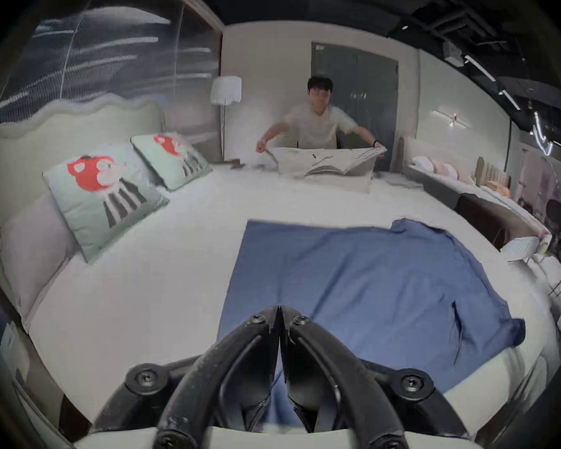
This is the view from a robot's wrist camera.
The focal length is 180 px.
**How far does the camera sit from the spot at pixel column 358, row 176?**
Looking through the camera, the spot at pixel column 358, row 176 is about 1.072 m away.

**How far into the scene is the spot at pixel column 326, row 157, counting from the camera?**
The camera is separated from the spot at pixel column 326, row 157 by 1.054 m.

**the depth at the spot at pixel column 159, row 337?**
From the viewpoint of this photo, the spot at pixel column 159, row 337 is 0.203 m away.

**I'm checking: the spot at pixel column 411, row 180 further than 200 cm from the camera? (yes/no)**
No.

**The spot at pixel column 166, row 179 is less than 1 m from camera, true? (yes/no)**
Yes.

